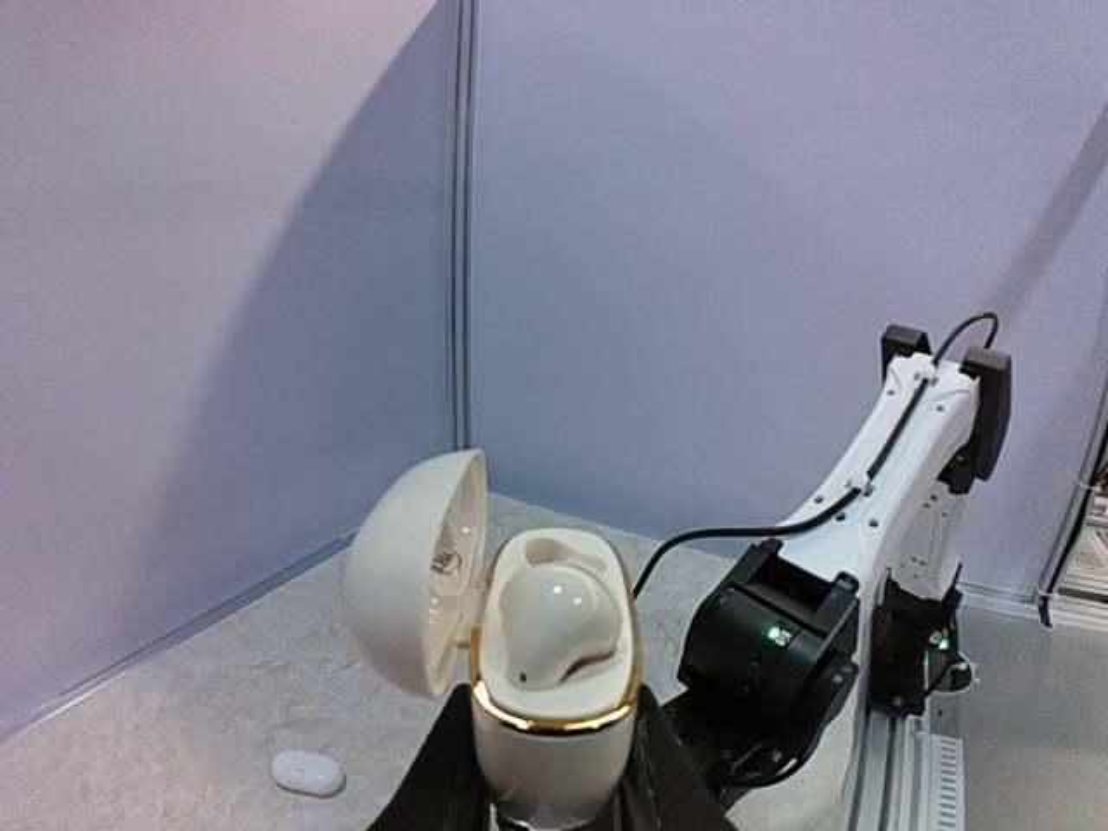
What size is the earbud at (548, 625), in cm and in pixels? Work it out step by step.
True span: about 1.4 cm
Edge pixels: (506, 630), (620, 617)
Span in the image = sqrt((620 - 506)^2 + (630 - 617)^2) = 115 px
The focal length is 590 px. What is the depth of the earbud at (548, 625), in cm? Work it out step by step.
Distance = focal length * true span / span in the image = 590 * 1.4 / 115 = 7.2 cm
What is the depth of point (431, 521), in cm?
7.8
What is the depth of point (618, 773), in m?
0.068
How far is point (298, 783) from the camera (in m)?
0.409
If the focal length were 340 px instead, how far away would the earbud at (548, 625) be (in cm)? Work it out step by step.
Distance = focal length * true span / span in the image = 340 * 1.4 / 115 = 4.1 cm
